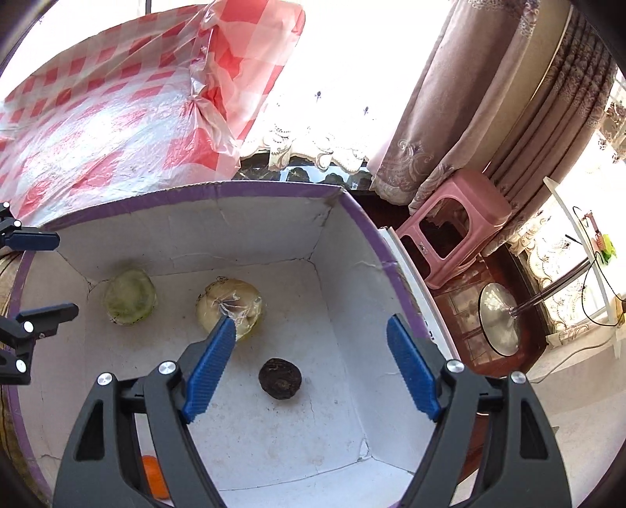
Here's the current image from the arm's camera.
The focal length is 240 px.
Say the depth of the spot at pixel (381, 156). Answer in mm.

976 mm

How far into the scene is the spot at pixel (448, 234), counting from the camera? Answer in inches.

45.7 in

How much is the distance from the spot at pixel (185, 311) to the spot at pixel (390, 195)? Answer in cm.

102.3 cm

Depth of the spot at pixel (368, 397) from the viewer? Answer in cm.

19.1 cm

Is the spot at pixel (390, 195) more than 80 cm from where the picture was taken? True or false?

true

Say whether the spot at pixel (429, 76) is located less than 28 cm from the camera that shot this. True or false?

false

